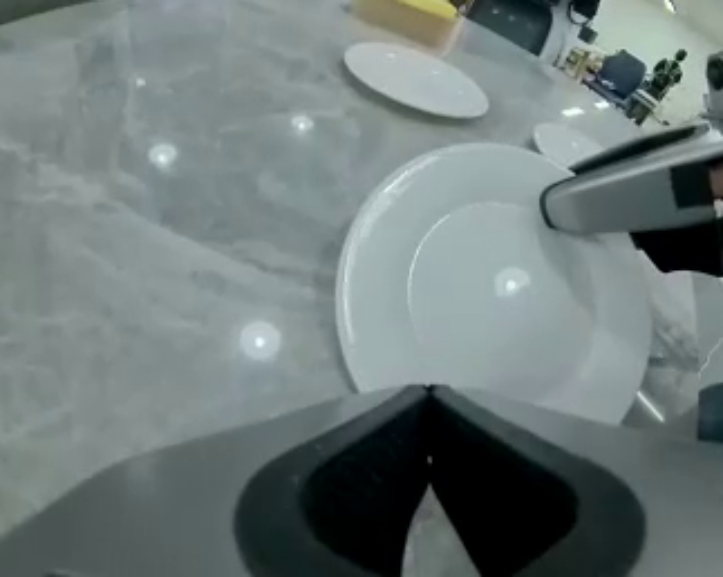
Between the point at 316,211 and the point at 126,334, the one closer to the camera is the point at 126,334.
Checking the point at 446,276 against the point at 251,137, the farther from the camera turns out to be the point at 251,137.
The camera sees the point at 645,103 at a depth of 2720 millimeters.
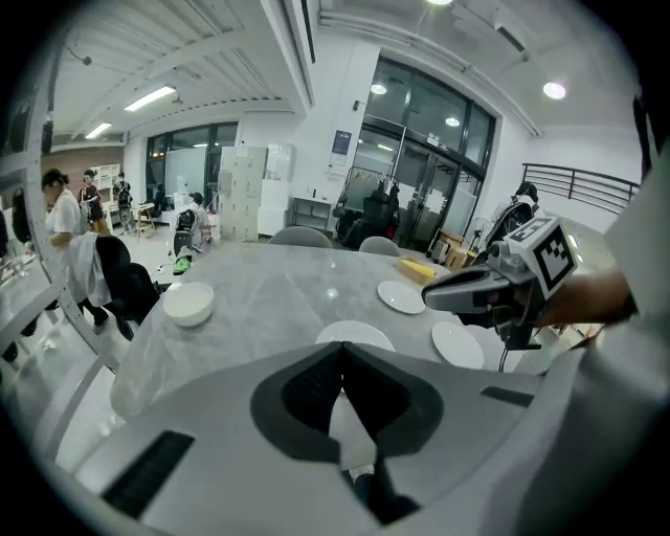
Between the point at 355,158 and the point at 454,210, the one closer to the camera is the point at 355,158.
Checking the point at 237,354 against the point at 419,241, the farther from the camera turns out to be the point at 419,241.
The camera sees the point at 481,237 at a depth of 3178 millimeters.
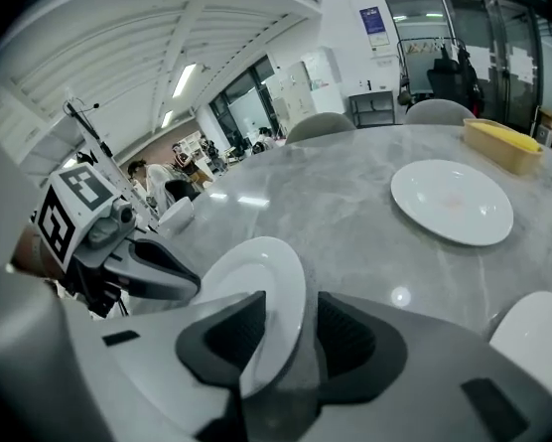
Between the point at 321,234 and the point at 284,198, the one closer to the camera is the point at 321,234.
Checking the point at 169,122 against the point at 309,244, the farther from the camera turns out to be the point at 169,122.
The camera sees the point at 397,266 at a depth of 100 millimeters.
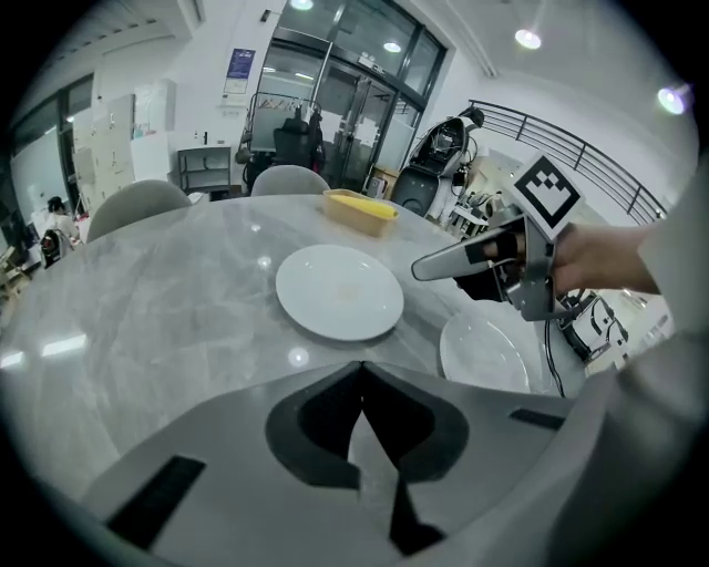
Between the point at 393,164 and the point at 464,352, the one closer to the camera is the point at 464,352.
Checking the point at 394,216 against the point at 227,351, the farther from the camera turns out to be the point at 394,216.
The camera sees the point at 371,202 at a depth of 358 millimeters.
